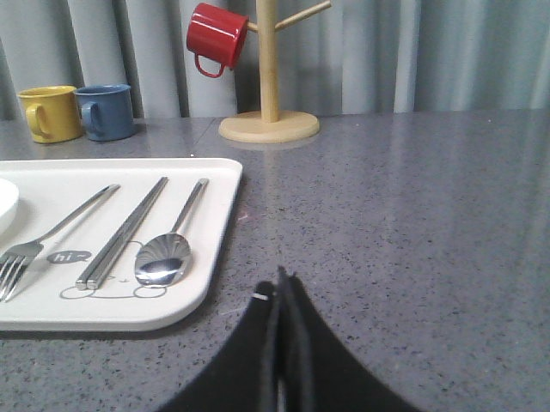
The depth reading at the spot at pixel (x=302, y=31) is 66.4 cm.
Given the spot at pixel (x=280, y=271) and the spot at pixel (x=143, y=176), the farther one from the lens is the spot at pixel (x=143, y=176).
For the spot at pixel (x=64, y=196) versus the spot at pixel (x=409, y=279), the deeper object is the spot at pixel (x=64, y=196).
